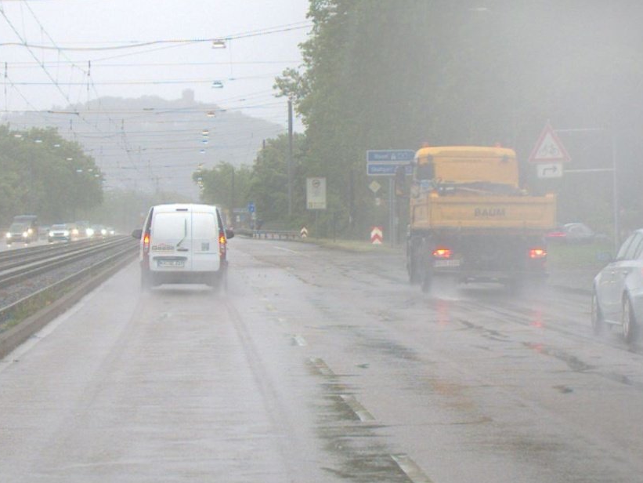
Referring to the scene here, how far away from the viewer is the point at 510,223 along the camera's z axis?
172 ft

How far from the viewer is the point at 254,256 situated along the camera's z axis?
2082 inches

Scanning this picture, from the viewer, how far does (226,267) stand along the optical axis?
52.5 meters

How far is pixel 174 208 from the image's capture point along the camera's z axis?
5245cm
